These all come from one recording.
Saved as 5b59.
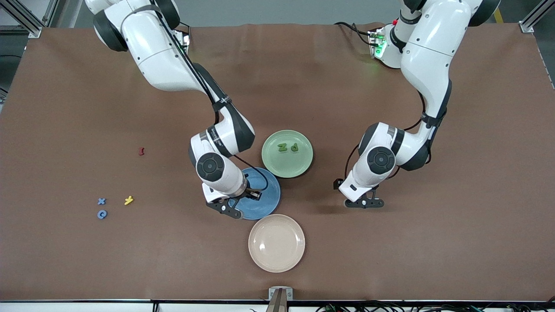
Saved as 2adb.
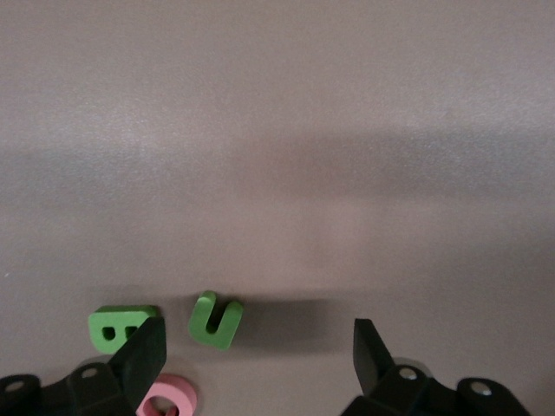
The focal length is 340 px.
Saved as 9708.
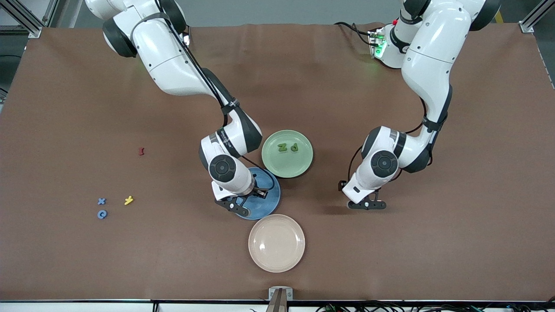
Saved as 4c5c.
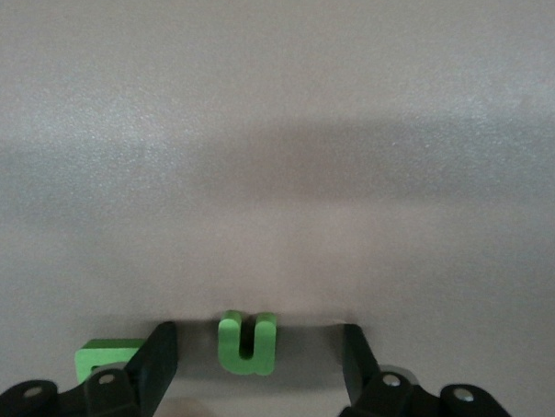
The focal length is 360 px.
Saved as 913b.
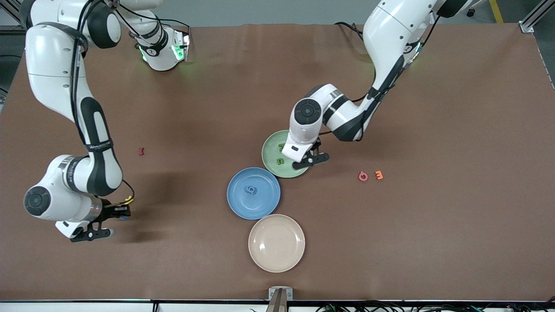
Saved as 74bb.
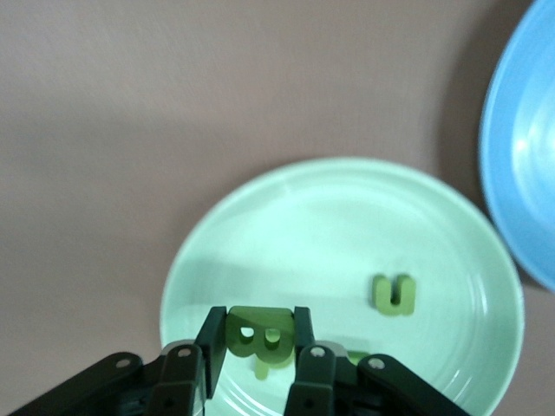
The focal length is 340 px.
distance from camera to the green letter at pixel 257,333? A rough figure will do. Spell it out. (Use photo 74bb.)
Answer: Fifteen centimetres.
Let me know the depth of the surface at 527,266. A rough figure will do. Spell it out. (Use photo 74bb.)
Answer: Seventeen centimetres.
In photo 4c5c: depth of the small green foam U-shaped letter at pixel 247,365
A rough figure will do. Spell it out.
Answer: Fourteen centimetres.
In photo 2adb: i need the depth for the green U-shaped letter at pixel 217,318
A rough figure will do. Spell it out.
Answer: Seventeen centimetres.
